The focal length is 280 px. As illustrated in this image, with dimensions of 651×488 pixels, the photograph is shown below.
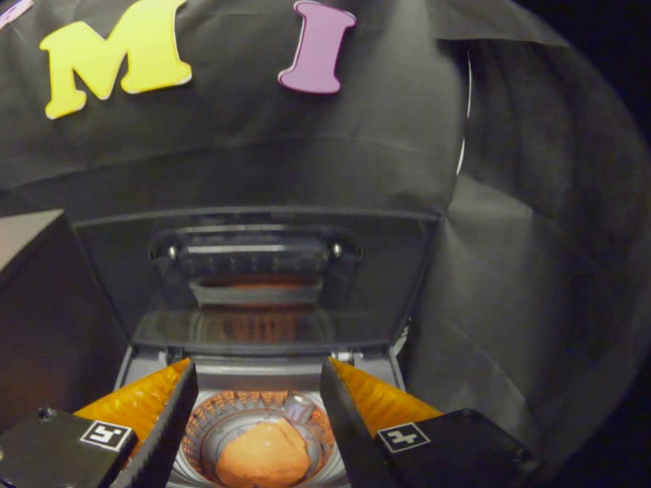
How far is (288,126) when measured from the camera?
0.534m

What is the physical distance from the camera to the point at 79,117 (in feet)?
1.123

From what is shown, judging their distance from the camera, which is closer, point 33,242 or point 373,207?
point 33,242

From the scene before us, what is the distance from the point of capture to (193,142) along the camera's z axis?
0.489 meters

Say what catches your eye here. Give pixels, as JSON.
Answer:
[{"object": "washing machine lid", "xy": [258, 274]}, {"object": "washing machine drum", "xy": [258, 425]}]

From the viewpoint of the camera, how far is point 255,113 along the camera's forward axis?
49.6 centimetres

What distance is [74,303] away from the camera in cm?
21.6

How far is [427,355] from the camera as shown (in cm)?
68.6

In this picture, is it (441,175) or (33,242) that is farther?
(441,175)

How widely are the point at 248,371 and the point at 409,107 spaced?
2.097ft

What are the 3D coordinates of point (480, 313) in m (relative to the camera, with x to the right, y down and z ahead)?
(0.374, 0.174, 0.550)

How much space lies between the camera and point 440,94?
1.641 feet

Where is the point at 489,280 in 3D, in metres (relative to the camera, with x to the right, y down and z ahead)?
(0.377, 0.085, 0.535)

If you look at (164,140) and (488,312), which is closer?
(164,140)

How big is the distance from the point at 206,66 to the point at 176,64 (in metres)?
0.064

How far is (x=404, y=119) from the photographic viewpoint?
21.13 inches

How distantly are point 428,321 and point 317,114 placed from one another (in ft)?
2.124

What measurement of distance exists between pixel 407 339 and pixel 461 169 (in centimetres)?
56.1
